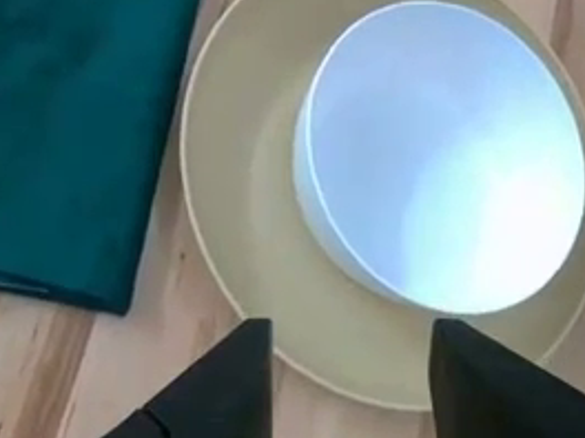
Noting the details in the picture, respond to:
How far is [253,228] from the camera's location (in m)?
0.37

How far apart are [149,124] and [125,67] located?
3.2 centimetres

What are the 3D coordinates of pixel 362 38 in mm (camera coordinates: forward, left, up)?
(363, -35, 91)

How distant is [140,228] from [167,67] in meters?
0.09

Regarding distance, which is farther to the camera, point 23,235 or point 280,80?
point 280,80

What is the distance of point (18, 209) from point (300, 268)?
0.14m

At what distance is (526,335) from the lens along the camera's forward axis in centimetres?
39.2

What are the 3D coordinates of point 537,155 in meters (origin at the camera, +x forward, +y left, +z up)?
(0.395, -0.135, 0.035)

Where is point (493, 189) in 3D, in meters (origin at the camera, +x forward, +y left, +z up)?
(0.413, -0.115, 0.017)

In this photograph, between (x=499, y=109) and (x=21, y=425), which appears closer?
(x=21, y=425)

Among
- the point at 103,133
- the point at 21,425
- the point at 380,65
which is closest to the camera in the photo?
the point at 21,425

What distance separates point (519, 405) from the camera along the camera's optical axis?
2.99 inches

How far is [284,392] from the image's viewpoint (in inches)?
14.37

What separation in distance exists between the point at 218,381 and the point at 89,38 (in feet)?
1.03

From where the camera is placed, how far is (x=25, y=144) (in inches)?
13.31

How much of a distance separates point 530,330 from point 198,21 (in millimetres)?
249

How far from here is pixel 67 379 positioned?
331 mm

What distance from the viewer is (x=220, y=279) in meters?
0.33

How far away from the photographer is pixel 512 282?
366mm

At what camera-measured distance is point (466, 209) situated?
41.2 cm

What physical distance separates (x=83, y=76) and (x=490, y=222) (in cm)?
23.3

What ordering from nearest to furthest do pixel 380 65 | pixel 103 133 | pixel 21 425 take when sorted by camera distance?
pixel 21 425 → pixel 103 133 → pixel 380 65

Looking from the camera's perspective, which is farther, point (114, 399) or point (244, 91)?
point (244, 91)
